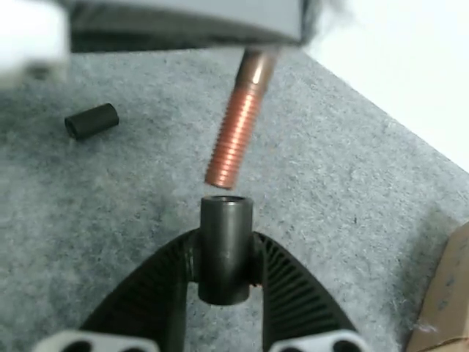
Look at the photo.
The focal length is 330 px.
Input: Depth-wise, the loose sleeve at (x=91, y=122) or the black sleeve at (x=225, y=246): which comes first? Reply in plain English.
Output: Should be the black sleeve.
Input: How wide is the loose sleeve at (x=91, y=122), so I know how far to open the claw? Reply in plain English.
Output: Best guess: 0.7 in.
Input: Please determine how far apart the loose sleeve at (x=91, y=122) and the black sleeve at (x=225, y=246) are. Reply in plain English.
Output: Estimated: 6.7 in.
